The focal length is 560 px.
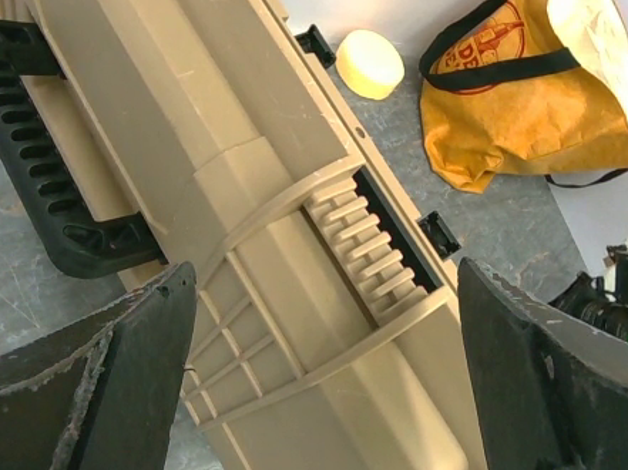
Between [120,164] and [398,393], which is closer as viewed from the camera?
[398,393]

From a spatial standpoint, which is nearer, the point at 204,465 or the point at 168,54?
the point at 168,54

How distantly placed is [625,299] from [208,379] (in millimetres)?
520

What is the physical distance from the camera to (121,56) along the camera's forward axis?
0.220m

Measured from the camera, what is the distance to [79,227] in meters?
0.249

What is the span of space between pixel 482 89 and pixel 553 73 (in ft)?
0.334

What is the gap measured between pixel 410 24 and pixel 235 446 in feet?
2.556

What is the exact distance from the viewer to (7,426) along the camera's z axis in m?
0.065

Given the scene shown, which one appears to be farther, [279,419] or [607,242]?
[607,242]

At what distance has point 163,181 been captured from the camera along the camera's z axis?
0.769 ft

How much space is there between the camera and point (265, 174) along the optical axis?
0.202 meters

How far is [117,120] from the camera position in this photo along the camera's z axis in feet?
0.824

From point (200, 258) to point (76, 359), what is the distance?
14.5cm

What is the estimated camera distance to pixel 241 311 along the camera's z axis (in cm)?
21.6

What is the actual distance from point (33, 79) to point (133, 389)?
0.841 feet

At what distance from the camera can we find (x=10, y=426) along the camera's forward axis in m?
0.066

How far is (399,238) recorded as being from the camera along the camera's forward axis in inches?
9.10

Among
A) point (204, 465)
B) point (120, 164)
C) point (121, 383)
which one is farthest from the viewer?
point (204, 465)

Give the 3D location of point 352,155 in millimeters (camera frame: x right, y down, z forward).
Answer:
(13, -27, 191)

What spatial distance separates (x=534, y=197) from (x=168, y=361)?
931 millimetres

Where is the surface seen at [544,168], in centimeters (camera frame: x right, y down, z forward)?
(35.0, -10.0, 82.8)

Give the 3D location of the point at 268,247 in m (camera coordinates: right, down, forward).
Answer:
(-0.016, 0.004, 0.196)

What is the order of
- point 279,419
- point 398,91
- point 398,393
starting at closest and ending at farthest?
1. point 398,393
2. point 279,419
3. point 398,91
